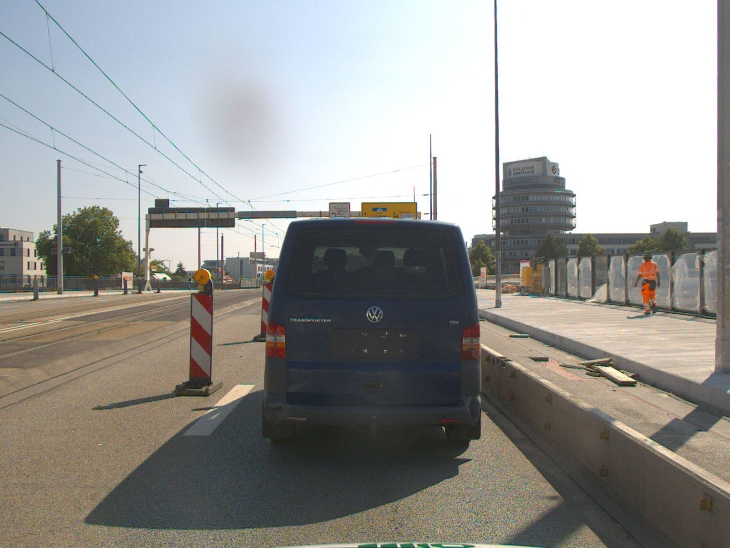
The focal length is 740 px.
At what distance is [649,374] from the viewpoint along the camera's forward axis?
37.0 ft

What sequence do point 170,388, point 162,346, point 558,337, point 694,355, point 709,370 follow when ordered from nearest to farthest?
point 170,388 < point 709,370 < point 694,355 < point 162,346 < point 558,337

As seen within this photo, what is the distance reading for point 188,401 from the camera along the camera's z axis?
874 cm

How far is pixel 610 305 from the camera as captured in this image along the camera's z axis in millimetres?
26085

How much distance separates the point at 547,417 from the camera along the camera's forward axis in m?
6.81

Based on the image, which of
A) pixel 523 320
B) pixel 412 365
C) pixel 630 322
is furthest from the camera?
pixel 523 320

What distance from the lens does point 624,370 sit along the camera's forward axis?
1194 centimetres

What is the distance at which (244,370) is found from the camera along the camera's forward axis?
11388 mm

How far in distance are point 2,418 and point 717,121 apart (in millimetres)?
9589

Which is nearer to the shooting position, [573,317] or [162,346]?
[162,346]

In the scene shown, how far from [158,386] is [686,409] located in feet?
21.8

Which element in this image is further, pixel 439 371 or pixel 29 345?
pixel 29 345

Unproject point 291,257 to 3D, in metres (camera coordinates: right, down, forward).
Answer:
(-0.59, -0.13, 5.93)

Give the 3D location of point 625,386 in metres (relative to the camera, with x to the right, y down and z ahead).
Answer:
(3.82, 1.56, 10.75)

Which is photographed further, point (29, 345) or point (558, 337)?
point (558, 337)

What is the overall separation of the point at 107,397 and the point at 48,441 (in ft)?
7.07

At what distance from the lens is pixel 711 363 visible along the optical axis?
36.1 ft

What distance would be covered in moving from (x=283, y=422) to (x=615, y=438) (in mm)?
2465

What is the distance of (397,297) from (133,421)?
3164mm

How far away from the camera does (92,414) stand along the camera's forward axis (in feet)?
25.8

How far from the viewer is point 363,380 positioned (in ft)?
18.8

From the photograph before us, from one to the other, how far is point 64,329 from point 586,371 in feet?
37.2

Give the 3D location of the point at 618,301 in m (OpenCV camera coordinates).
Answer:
(9.62, 0.99, 27.83)
